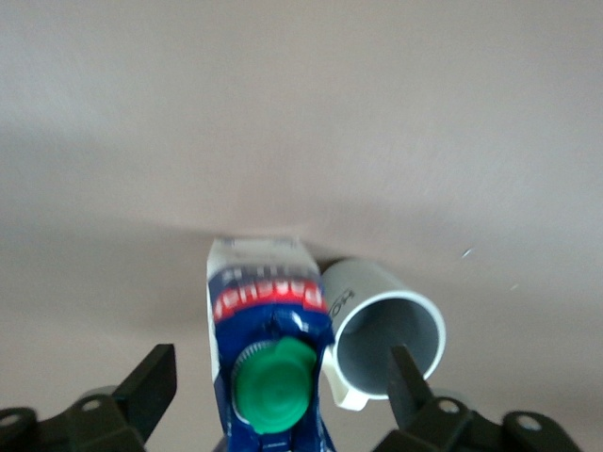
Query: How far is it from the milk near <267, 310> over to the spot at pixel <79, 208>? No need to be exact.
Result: about 20 cm
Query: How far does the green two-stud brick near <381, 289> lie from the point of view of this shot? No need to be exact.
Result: green two-stud brick not found
